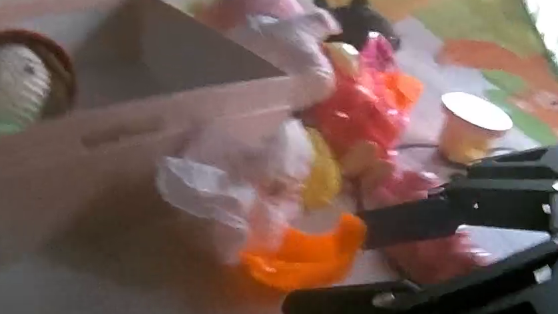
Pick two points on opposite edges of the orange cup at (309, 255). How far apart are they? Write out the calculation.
True size ≈ 5.0 cm
Edge pixels: (248, 272), (363, 242)
Size in pixels = √((363 - 248)² + (272 - 242)²) = 119 px
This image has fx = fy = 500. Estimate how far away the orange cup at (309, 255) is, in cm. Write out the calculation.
Depth = focal length × true size / size in pixels = 500 × 5.0 / 119 = 21.0 cm
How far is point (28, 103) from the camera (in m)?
0.246
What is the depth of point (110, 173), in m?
0.224
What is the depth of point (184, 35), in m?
0.320
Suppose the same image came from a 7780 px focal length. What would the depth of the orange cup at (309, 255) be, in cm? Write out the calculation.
Depth = focal length × true size / size in pixels = 7780 × 5.0 / 119 = 326.9 cm
